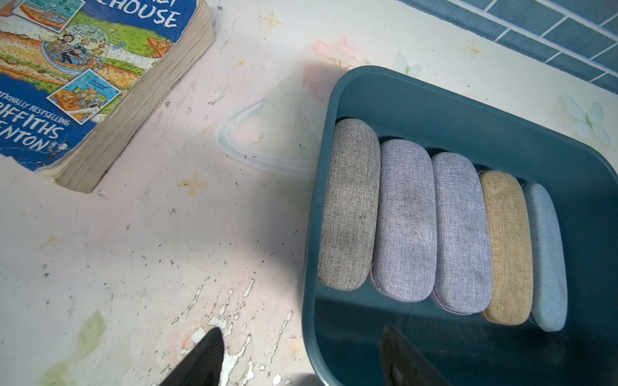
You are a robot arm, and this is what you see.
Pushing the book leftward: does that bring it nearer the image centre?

no

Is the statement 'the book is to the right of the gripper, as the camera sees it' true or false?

false

